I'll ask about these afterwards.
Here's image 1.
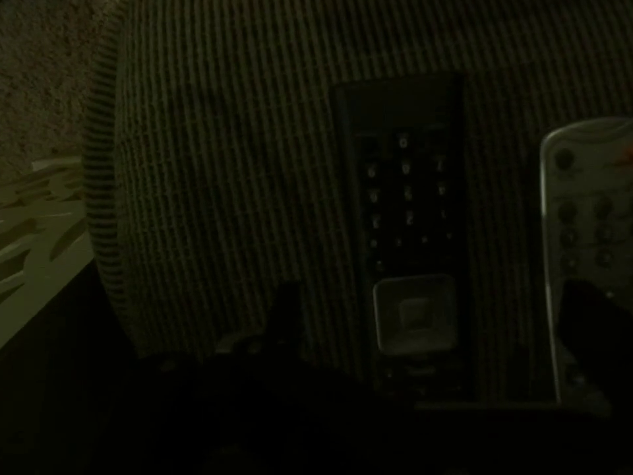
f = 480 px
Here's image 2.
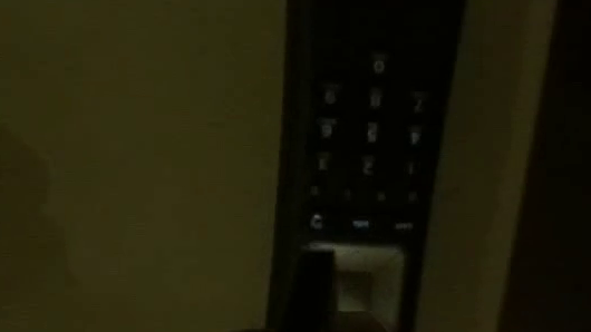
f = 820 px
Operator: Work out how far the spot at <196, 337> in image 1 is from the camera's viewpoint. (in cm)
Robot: 23.3 centimetres.
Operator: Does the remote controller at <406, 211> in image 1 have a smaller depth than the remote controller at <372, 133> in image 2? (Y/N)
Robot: Y.
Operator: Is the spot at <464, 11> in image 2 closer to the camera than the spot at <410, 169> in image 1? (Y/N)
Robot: N.
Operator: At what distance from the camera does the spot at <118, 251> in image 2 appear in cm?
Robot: 26.2 centimetres.
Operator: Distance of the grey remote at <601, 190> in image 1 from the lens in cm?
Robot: 18.7 centimetres.
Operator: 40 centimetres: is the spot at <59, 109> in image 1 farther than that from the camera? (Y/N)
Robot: Y.
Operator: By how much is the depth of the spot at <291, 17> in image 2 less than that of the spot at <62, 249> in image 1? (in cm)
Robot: 12.7 centimetres.
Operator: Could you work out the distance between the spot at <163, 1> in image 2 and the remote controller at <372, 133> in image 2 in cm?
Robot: 7.1 centimetres.
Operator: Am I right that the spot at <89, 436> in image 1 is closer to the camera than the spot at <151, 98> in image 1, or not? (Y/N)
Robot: N.
